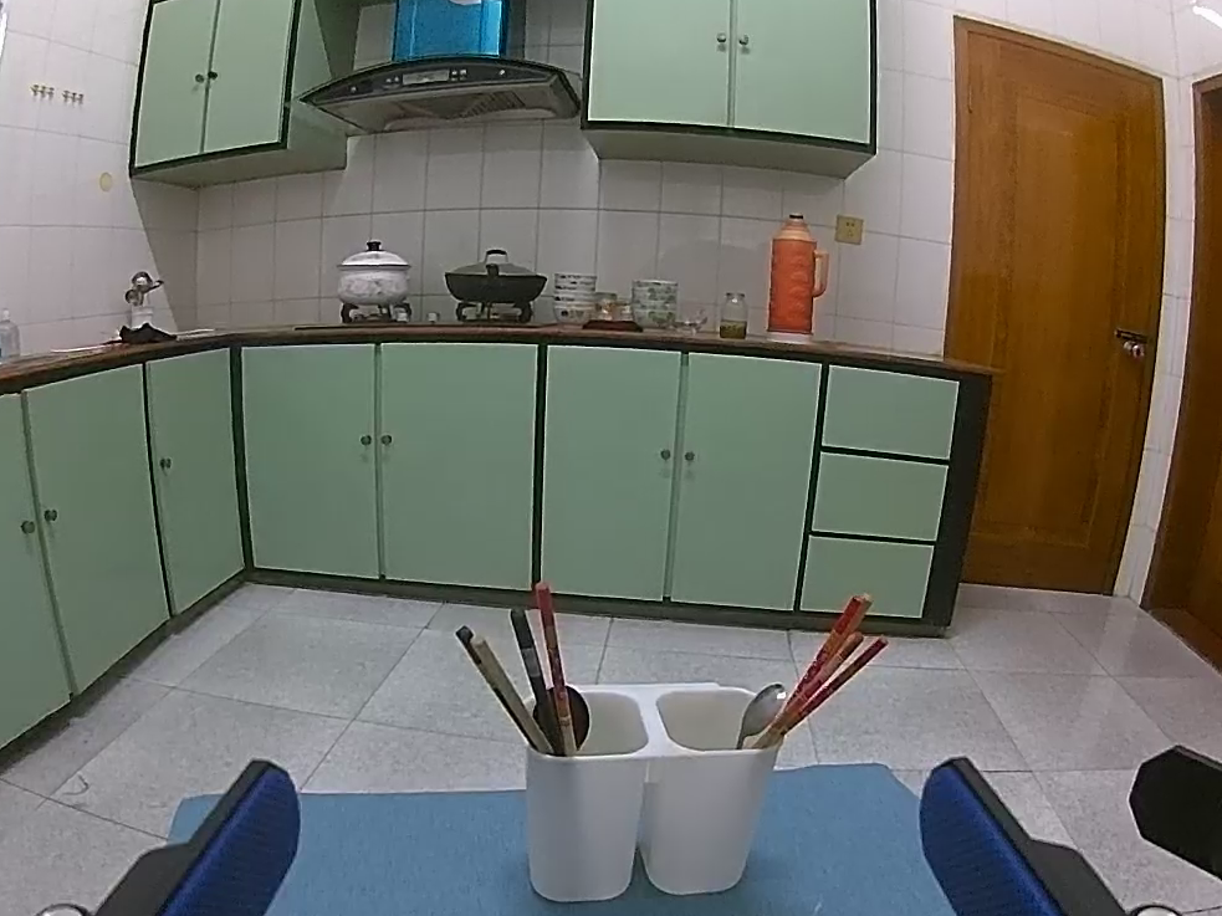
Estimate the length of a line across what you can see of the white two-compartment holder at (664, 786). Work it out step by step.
Real size ≈ 14.1 cm
Opposite edges: (526, 793), (764, 789)
Apparent size = √((764 − 526)² + (793 − 789)²) = 238 px
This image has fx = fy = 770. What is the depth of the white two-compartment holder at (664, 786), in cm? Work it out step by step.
Depth = focal length × real size ÷ apparent size = 770 × 14.1 ÷ 238 = 45.6 cm
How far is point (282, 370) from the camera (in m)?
2.018
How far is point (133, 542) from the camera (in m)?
1.614
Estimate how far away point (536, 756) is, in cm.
41.2
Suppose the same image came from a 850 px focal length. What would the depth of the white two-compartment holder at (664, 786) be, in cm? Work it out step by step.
Depth = focal length × real size ÷ apparent size = 850 × 14.1 ÷ 238 = 50.4 cm
